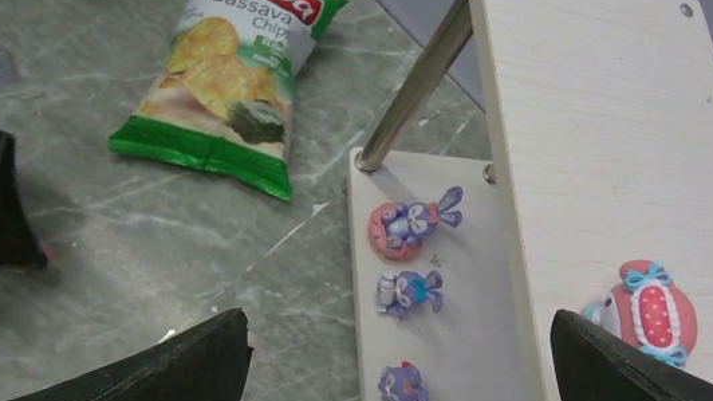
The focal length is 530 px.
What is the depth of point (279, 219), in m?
0.59
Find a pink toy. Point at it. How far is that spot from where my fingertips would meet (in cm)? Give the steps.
Where the fingertips would meet: pixel (398, 322), depth ≈ 14.9 cm
Pink toy: pixel (646, 310), depth ≈ 21.8 cm
Ahead = object depth - fingertip depth = 21.8 - 14.9 = 6.9 cm
Right of the fingertips ≈ 10.1 cm
Down from the fingertips ≈ 0.4 cm
Total distance = √(ahead² + right² + down²) = √(6.9² + 10.1² + 0.4²) = 12.2 cm
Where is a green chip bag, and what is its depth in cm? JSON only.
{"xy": [215, 113], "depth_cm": 52.3}
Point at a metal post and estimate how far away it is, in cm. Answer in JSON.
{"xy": [453, 32], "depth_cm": 37.9}
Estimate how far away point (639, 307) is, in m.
0.22
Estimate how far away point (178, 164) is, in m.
0.56
